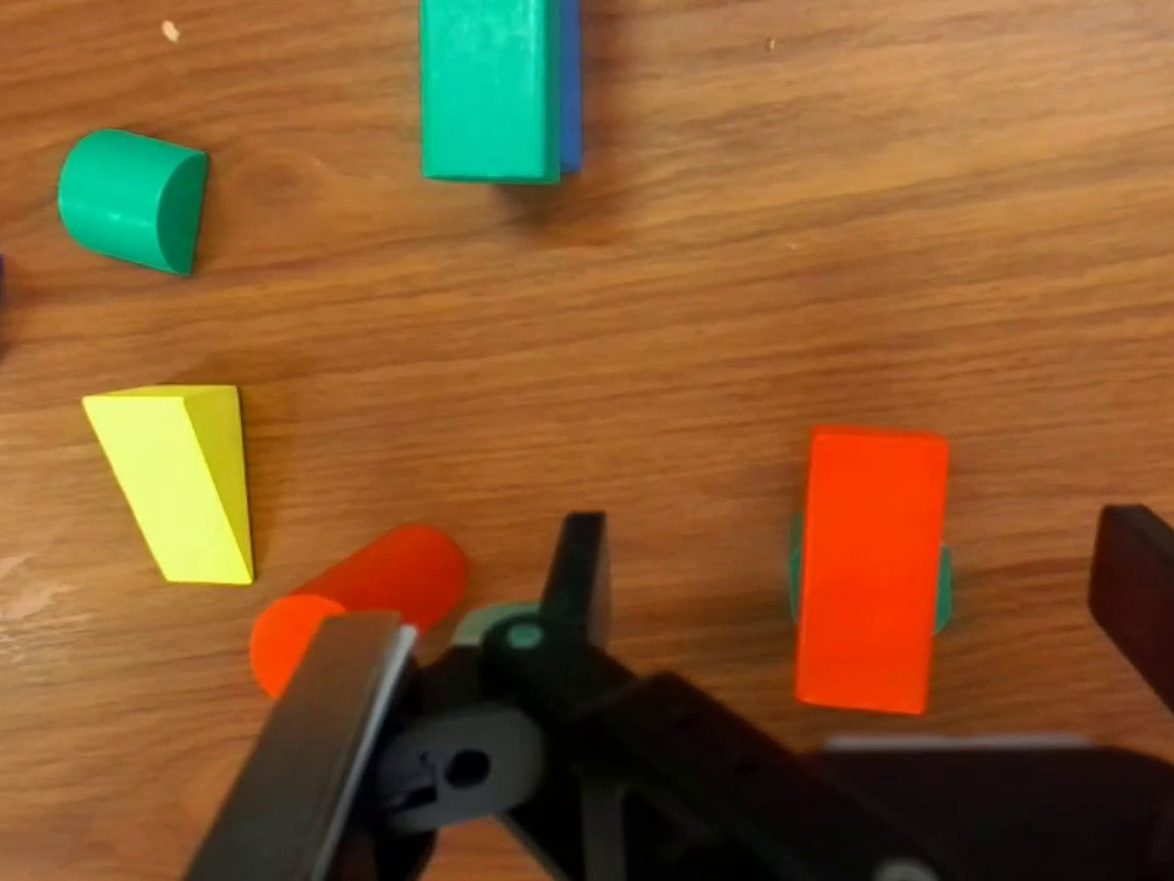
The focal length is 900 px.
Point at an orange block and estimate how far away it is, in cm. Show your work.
Location: (871, 569)
Edge pixels: (859, 707), (881, 431)
Apparent size = √((881 - 859)² + (707 - 431)²) = 277 px
Actual size ≈ 6.1 cm
Depth = focal length × actual size / apparent size = 900 × 6.1 / 277 = 19.8 cm
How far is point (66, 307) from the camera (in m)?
0.27
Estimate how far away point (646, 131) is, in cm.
24.0
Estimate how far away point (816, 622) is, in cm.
19.5
